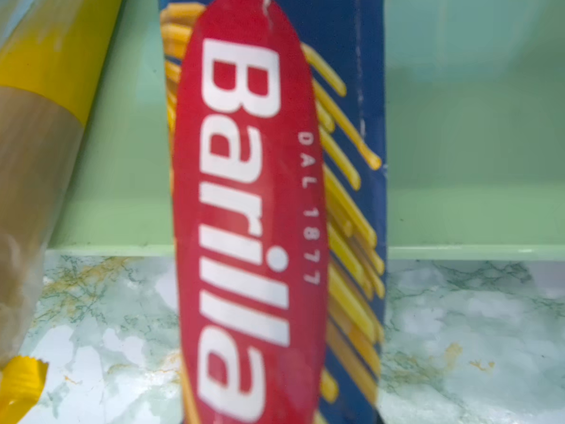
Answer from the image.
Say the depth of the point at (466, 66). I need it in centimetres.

13.3 cm.

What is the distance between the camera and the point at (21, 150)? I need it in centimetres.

Its depth is about 12.5 cm.

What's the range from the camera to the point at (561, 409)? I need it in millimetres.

The depth is 185 mm.

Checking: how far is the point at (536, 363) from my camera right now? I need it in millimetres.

It's about 195 mm away.

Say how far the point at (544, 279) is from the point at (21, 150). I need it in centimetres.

Estimated: 29.3 cm.

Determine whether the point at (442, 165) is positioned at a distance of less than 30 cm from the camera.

Yes

